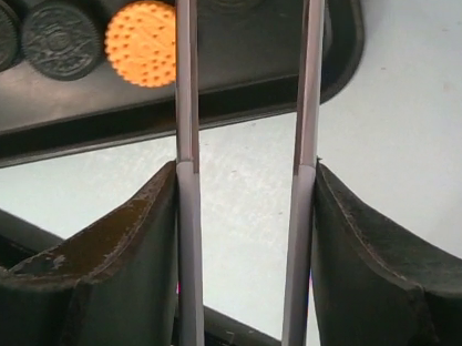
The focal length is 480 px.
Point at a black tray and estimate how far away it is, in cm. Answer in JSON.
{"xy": [10, 118], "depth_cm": 29.1}
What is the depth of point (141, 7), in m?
0.259
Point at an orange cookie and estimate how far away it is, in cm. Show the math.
Location: (141, 30)
Opposite edges: (140, 1), (140, 85)
Size in pixels = 85 - 1 = 84 px
Real size ≈ 4.7 cm
Depth = focal length * real size / size in pixels = 480 * 4.7 / 84 = 26.9 cm
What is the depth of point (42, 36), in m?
0.264
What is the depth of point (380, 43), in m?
0.274
